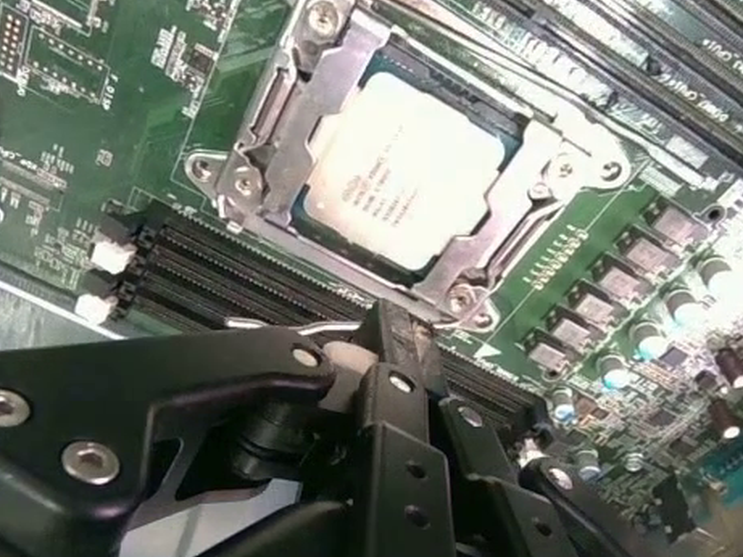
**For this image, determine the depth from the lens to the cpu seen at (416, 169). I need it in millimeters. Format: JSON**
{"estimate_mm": 165}

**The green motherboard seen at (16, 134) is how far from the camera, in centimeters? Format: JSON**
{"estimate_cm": 17.7}

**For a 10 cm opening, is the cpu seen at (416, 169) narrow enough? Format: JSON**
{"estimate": true}

